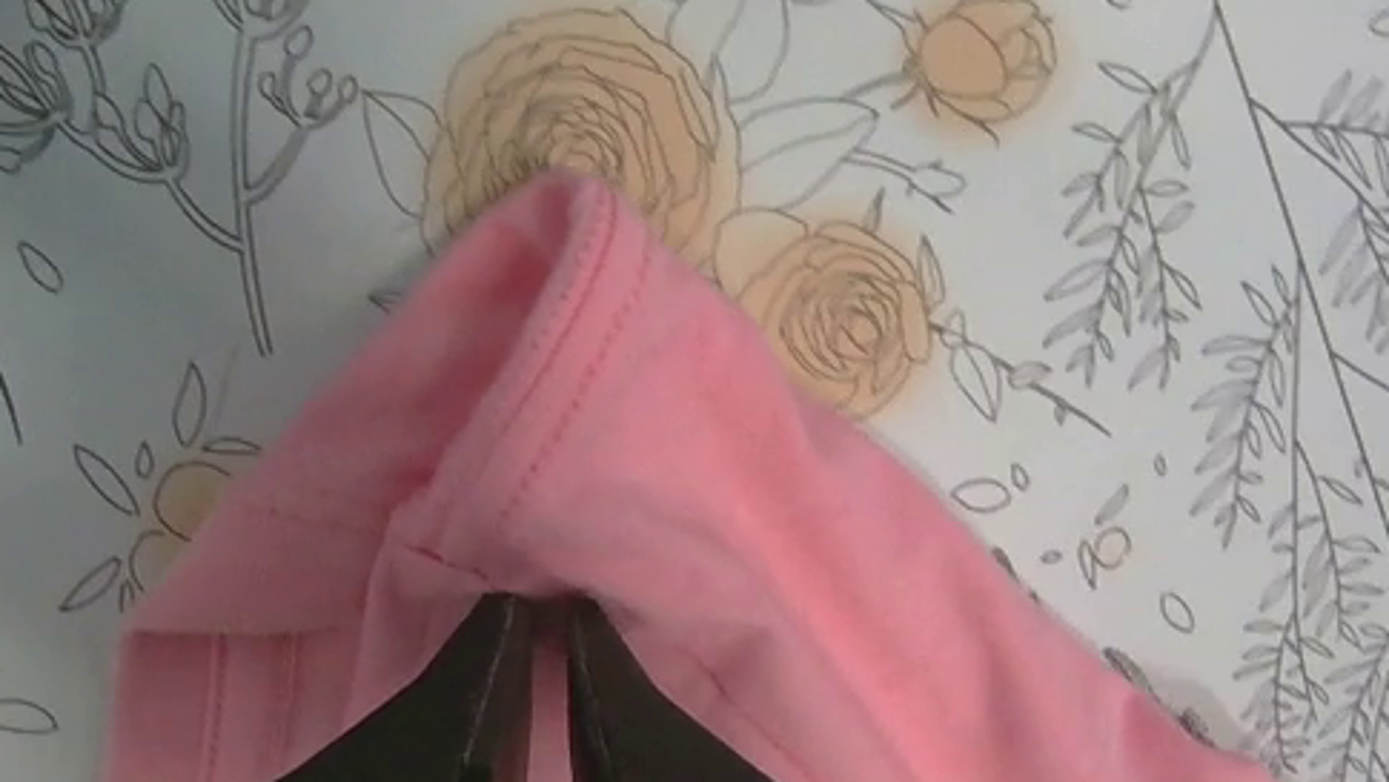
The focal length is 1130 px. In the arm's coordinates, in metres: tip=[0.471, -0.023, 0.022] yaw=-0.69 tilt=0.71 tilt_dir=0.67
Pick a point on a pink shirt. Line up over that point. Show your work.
Pink shirt: at (562, 419)
Going straight down, the gripper lands at: (539, 621)
Offset right in the picture ≈ 0.003 m
Offset up in the picture ≈ 0.027 m
Picture right, in the arm's axes = (cos(yaw), sin(yaw)) = (cos(-0.69), sin(-0.69)) = (0.771, -0.637)
Picture up, in the arm's axes = (-sin(yaw), cos(yaw)) = (0.637, 0.771)
Move = offset right × picture right + offset up × picture up = 0.003 × (0.771, -0.637) + 0.027 × (0.637, 0.771) = (0.020, 0.019) m
Target = tip + move = (0.471, -0.023) + (0.020, 0.019) = (0.491, -0.004) m
Length of the move = √(0.020² + 0.019²) = 0.028 m
Already lined up (within 0.02 m)? 0.028 ≥ 0.02, so no
